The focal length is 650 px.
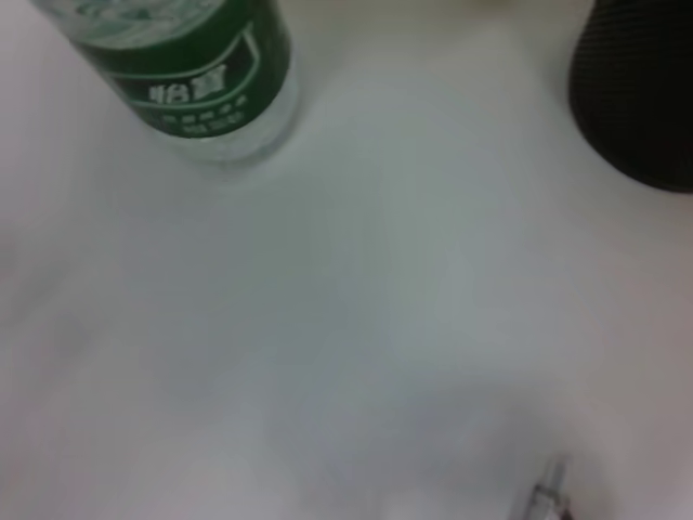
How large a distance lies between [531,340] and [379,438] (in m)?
0.059

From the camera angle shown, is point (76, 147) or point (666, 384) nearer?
point (666, 384)

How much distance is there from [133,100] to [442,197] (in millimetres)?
106

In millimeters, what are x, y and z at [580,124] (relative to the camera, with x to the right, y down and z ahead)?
(78, -47, 227)

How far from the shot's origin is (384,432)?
212 mm

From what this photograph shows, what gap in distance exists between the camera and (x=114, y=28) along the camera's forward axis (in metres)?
0.158

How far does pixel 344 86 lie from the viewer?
245 mm

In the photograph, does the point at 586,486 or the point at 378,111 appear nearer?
the point at 586,486

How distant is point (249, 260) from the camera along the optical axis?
0.231 m

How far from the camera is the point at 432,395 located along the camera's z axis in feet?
0.701

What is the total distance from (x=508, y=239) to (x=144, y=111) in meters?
0.125

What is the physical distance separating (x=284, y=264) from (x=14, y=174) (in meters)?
0.108

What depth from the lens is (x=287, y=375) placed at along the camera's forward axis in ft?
0.719

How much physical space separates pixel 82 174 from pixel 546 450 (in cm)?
18.8

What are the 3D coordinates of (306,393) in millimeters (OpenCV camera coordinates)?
(-16, 44, 217)

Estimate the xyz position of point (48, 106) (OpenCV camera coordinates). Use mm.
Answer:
(-116, -59, 252)

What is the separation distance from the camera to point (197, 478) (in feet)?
0.700

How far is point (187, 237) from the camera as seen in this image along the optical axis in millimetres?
235

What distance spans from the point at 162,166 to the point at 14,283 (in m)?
0.066

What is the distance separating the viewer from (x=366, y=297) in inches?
8.82
